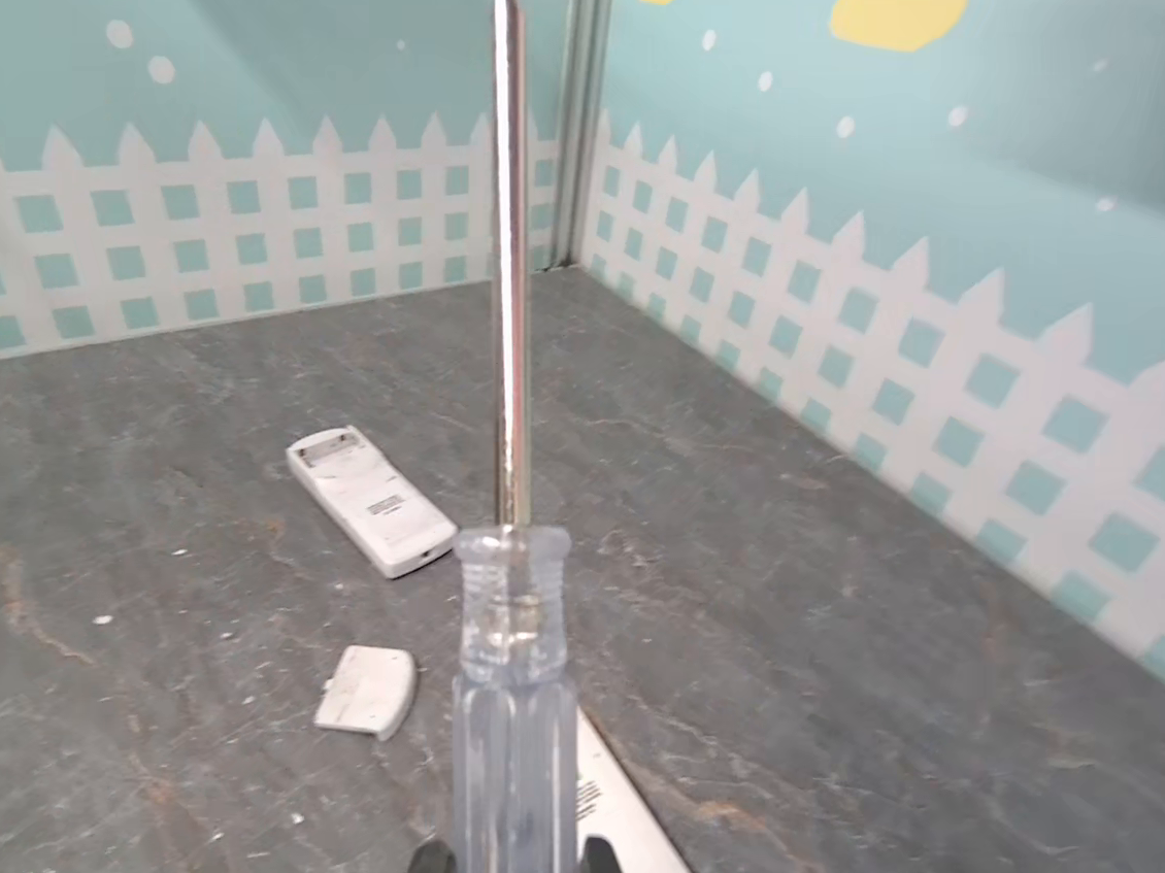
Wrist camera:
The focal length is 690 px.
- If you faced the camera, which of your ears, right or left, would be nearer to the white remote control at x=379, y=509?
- right
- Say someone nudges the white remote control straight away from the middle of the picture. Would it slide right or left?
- left
